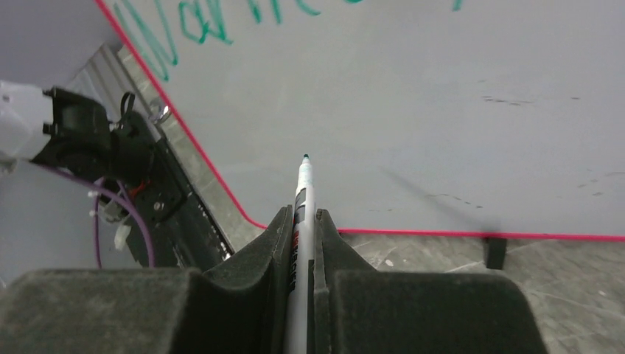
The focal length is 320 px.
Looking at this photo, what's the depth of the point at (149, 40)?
22.7 centimetres.
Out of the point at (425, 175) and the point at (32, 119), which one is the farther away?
The point at (32, 119).
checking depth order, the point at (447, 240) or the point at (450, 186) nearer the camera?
The point at (450, 186).
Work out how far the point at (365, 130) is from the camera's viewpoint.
23.3 centimetres.
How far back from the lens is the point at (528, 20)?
16.3 centimetres.
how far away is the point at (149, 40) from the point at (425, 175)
22.7 centimetres.
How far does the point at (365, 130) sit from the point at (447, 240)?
15.1 centimetres.
